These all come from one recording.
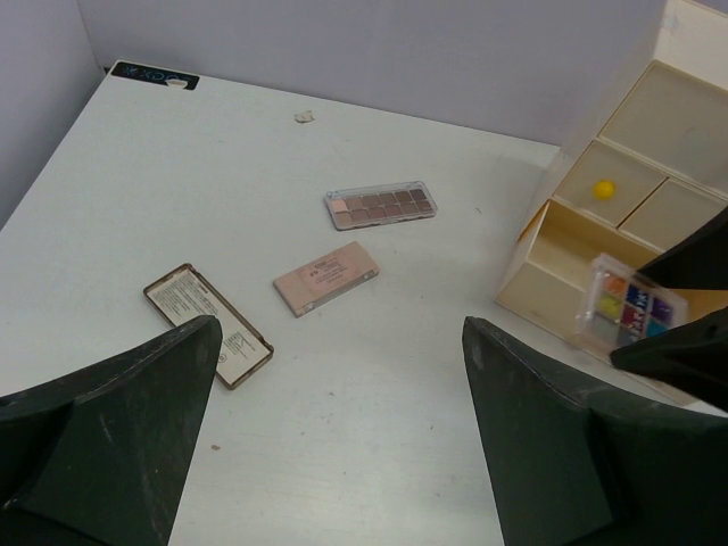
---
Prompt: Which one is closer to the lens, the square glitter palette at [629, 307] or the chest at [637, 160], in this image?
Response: square glitter palette

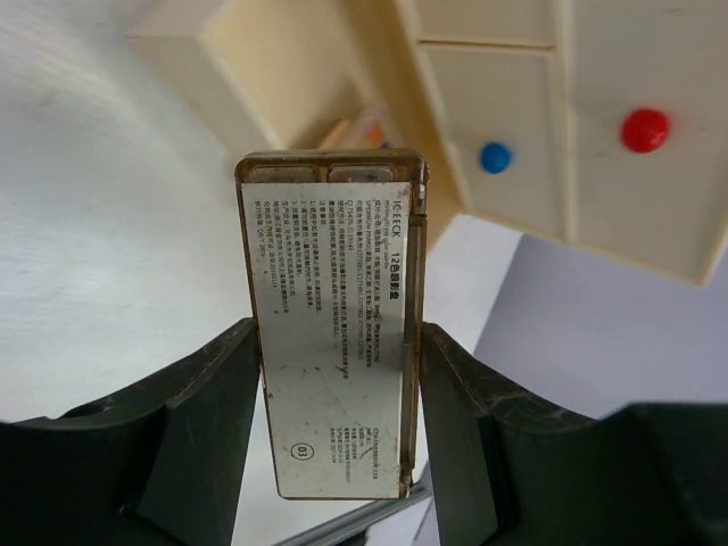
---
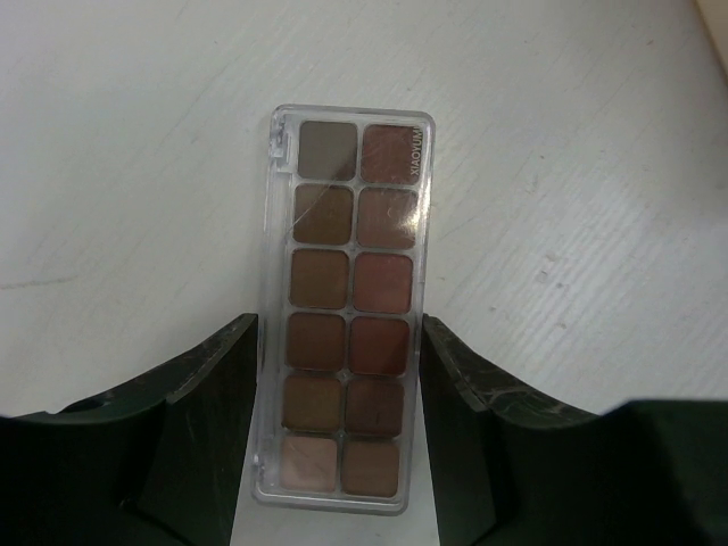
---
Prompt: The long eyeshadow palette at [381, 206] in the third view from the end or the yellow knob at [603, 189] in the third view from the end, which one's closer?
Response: yellow knob

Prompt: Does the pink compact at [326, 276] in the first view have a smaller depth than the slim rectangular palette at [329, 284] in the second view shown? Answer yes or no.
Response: no

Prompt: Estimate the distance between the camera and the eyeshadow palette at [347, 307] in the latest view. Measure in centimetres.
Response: 14.4

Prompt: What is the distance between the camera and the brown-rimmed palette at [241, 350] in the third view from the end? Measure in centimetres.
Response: 39.7

